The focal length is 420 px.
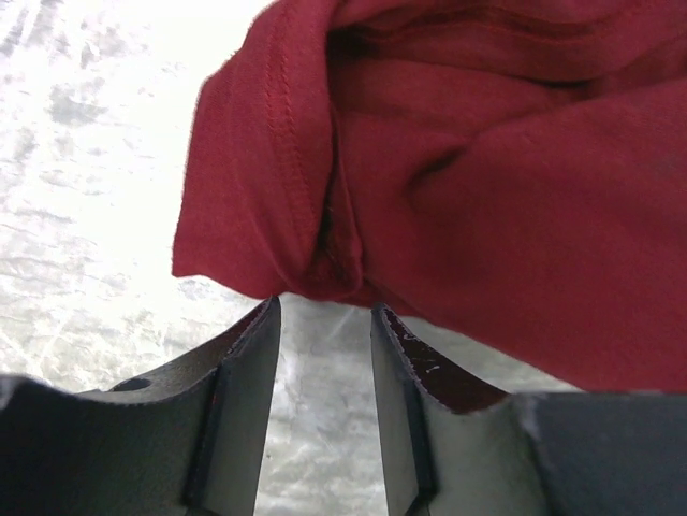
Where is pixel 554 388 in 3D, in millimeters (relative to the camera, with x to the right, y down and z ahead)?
(96, 58, 189)

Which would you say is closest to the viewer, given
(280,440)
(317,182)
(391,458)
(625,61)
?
(391,458)

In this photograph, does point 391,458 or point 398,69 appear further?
point 398,69

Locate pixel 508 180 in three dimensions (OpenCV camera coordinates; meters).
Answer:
(0.049, -0.024, 0.122)

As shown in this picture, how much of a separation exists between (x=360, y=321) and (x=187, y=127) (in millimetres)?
102

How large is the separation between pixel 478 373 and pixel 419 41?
13.7 centimetres

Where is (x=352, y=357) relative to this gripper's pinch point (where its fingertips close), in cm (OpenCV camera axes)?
(1.1, 2.4, 3.4)

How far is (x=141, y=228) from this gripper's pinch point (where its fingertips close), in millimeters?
81

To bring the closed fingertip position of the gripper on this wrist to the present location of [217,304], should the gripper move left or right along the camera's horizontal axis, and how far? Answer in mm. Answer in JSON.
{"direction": "left", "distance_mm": 46}

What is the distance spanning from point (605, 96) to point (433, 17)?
6.6 centimetres

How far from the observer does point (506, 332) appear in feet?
0.434

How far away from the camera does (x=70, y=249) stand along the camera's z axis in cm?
16.7

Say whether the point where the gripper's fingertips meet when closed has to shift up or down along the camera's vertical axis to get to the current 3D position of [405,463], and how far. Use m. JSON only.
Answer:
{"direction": "down", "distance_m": 0.017}

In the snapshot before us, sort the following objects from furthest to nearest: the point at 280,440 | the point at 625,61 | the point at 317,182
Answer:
the point at 280,440
the point at 625,61
the point at 317,182

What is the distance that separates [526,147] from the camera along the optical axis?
0.123m

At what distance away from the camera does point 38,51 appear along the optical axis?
0.477ft

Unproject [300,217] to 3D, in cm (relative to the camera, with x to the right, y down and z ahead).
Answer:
(-1.2, -1.2, 12.1)

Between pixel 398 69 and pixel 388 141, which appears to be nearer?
pixel 388 141

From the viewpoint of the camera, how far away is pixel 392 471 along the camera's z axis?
0.090 m

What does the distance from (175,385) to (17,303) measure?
0.143m

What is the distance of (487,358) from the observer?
0.185 metres

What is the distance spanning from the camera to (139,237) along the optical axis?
0.166 m

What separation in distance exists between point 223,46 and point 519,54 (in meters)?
0.101

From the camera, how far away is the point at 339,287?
0.138 m

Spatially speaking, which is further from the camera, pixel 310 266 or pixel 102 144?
pixel 102 144

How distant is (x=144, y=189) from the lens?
160 millimetres

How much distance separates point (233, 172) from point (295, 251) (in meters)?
0.030
